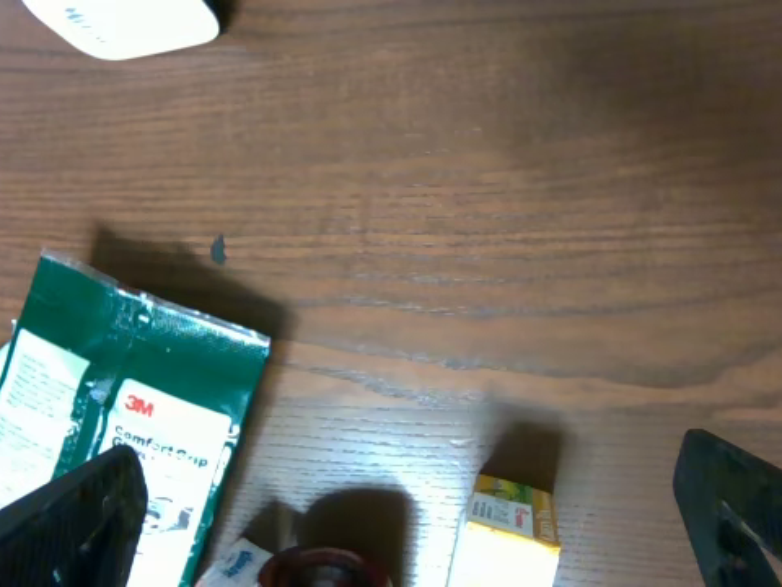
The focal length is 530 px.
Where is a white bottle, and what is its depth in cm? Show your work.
Pixel: (118, 30)
Edges: (54, 30), (219, 30)
Span in the image = 219 − 54 = 165 px
True span ≈ 8.7 cm
Distance from the camera = focal length × true span / span in the image = 530 × 8.7 / 165 = 27.9 cm
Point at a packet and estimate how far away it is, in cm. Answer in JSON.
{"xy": [132, 372], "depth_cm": 26.6}
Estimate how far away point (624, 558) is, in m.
0.250
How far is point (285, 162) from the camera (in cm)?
28.9
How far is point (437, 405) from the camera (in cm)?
27.0
